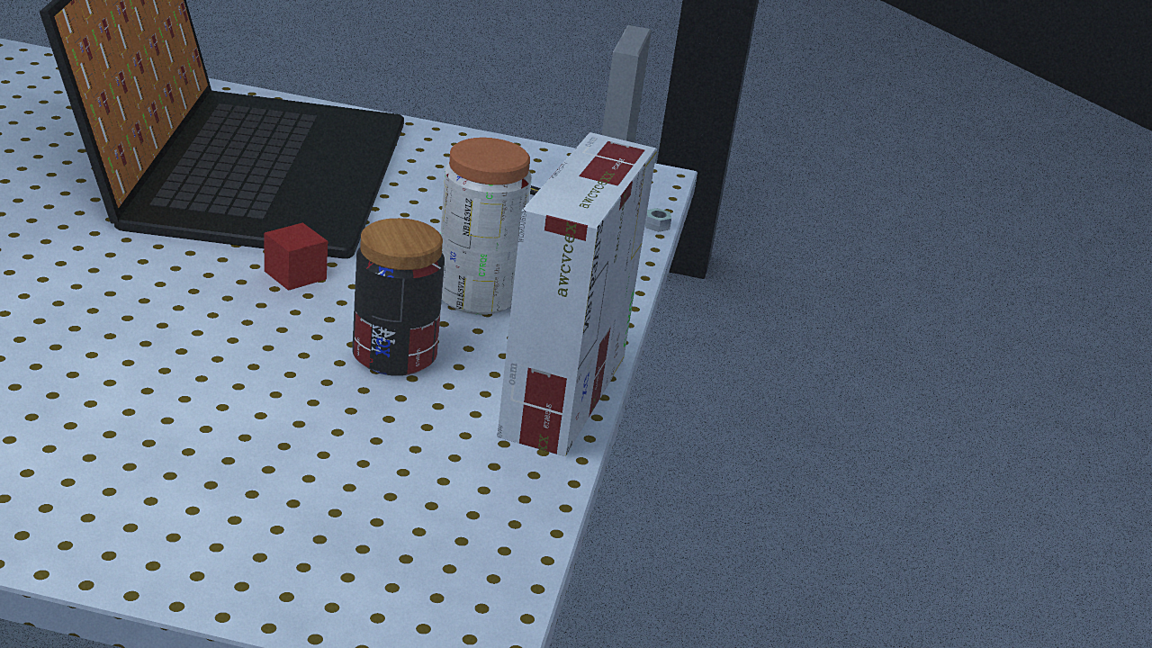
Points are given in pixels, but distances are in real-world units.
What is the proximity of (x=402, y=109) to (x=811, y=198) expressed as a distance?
37.76 inches

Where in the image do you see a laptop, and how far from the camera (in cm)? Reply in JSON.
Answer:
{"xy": [207, 138], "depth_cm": 156.4}

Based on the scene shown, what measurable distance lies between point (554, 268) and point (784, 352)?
5.215 feet

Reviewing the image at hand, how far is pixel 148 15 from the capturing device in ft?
4.96

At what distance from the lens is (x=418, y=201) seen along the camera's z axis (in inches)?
59.94

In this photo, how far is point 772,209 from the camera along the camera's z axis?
123.49 inches

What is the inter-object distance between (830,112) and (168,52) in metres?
2.38

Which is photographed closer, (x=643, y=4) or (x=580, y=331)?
(x=580, y=331)

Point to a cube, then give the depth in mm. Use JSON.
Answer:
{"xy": [295, 256], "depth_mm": 1320}

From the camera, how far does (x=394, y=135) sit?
1629 millimetres

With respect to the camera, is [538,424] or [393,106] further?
[393,106]

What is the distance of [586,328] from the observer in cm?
111.1

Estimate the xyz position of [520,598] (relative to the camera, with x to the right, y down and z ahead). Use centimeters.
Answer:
(-3.9, 19.1, 101.3)

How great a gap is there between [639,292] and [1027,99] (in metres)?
2.83

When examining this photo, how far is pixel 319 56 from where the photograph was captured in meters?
3.59

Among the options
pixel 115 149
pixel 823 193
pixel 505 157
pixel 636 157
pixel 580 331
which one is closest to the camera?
pixel 580 331

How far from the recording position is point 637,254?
123.4 cm

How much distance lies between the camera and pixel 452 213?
4.238ft

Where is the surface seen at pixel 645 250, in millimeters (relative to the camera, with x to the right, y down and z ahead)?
(71, -75, 1486)
